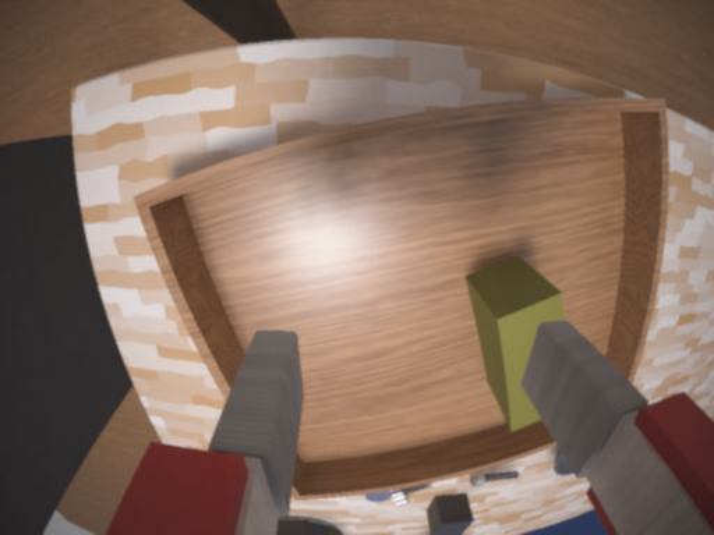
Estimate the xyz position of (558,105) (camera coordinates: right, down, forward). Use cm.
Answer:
(8.0, -6.4, 10.5)

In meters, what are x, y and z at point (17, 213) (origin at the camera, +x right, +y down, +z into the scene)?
(-0.492, -0.078, 0.302)

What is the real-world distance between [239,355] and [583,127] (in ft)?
0.734

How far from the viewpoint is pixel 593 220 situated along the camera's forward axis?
0.511 feet

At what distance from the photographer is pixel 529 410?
149 millimetres

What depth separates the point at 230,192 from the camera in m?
0.147

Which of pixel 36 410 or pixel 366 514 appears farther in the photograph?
pixel 36 410

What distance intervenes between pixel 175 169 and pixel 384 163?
0.102 metres

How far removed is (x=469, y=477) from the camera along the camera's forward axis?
0.805ft

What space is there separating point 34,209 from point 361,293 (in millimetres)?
533

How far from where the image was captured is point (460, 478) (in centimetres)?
24.5

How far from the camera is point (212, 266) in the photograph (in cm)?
16.1

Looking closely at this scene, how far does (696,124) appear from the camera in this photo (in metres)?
0.131

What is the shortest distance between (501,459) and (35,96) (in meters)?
1.874

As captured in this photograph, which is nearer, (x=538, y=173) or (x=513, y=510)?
(x=538, y=173)

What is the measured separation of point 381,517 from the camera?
270 mm

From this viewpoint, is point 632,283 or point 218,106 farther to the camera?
point 632,283

